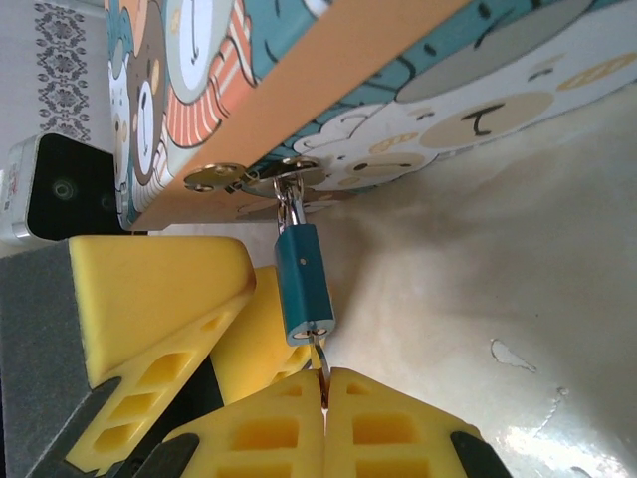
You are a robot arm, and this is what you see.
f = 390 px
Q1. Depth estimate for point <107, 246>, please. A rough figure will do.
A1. 86 mm

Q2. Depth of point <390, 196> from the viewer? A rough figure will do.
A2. 134 mm

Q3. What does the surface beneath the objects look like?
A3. Shiny, pale beige surface

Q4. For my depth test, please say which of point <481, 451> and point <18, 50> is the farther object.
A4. point <18, 50>

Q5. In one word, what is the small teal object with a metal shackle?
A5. Padlock

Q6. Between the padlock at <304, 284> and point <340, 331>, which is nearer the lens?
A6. the padlock at <304, 284>

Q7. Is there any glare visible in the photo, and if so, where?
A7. Yes, there is bright glare on the pale surface near the bottom right corner.

